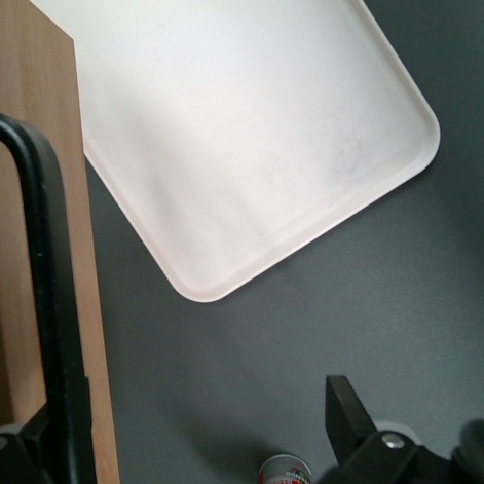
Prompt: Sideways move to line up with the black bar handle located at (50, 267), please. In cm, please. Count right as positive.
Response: -3.9

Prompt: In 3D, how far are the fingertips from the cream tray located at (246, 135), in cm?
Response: 25.3

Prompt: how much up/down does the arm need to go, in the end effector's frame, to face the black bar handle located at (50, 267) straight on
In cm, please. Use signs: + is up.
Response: 5.3

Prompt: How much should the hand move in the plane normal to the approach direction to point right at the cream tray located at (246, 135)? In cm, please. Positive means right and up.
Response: [2.3, 12.7]

